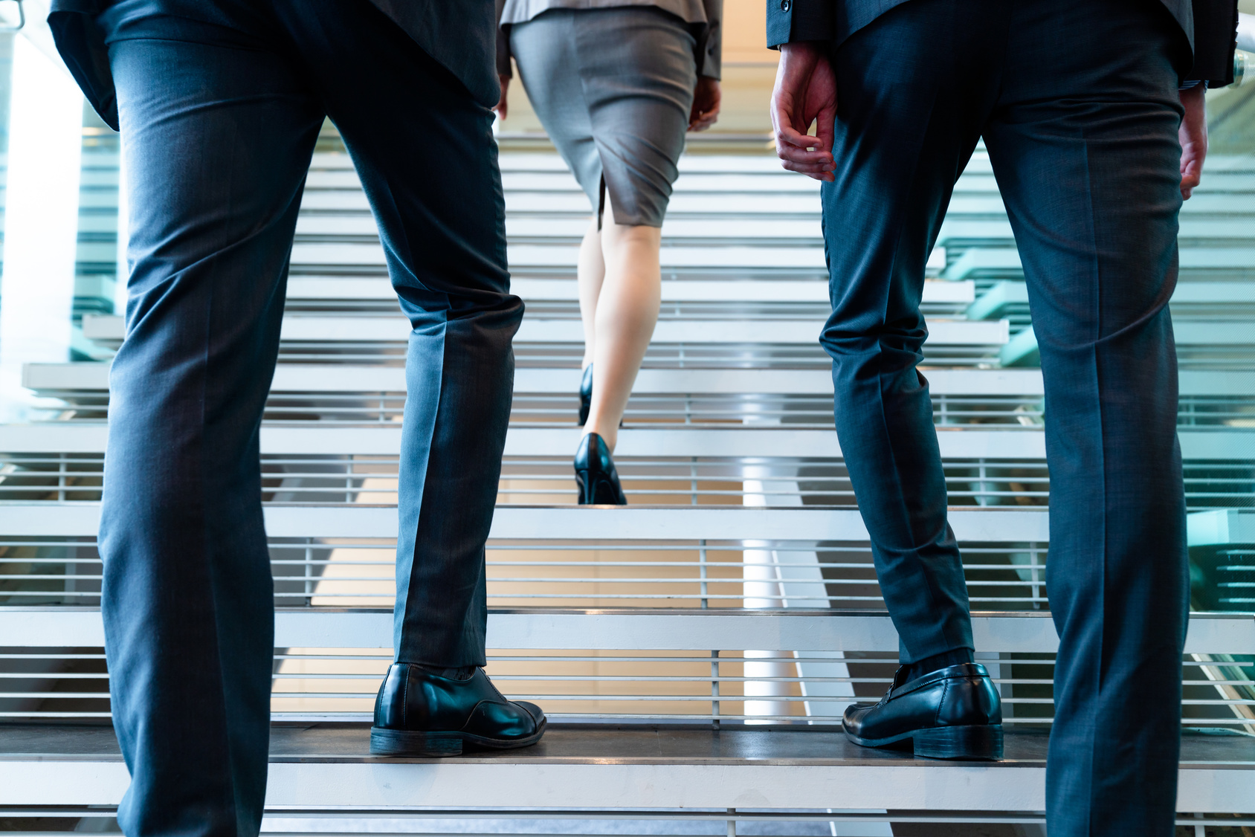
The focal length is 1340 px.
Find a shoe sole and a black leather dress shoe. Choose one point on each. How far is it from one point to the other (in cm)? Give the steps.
Shoe sole: at (441, 742), depth ≈ 173.7 cm
Black leather dress shoe: at (448, 716), depth ≈ 173.2 cm
Difference in the image plane ≈ 3.7 cm
Depth difference = 173.7 - 173.2 = 0.5 cm
Total distance = √(difference in the image plane² + depth difference²) = √(3.7² + 0.5²) = 3.7 cm
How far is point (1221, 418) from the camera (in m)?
2.35
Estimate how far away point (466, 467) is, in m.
1.72
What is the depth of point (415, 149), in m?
1.60
